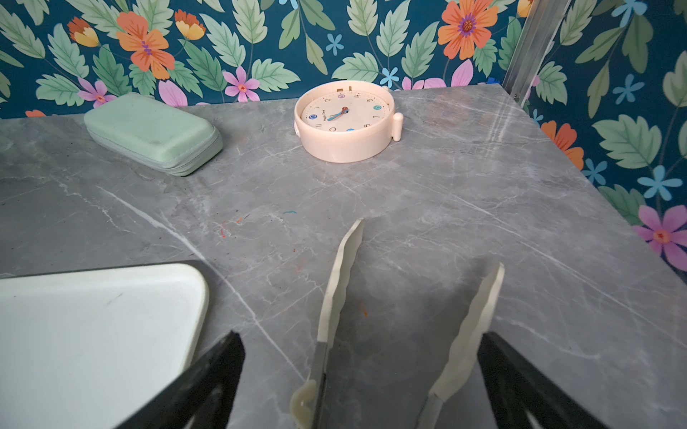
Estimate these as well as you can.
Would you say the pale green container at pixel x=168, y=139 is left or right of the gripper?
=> left
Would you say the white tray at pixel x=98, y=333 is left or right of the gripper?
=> left
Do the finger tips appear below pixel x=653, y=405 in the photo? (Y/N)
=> N
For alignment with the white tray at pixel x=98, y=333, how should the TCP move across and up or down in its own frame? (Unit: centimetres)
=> 18.6 centimetres to the left, then 6.6 centimetres down
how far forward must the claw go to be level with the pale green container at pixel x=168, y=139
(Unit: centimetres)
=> 20.2 centimetres
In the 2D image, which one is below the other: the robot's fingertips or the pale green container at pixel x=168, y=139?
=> the robot's fingertips
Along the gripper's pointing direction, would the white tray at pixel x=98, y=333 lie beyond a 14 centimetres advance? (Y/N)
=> N
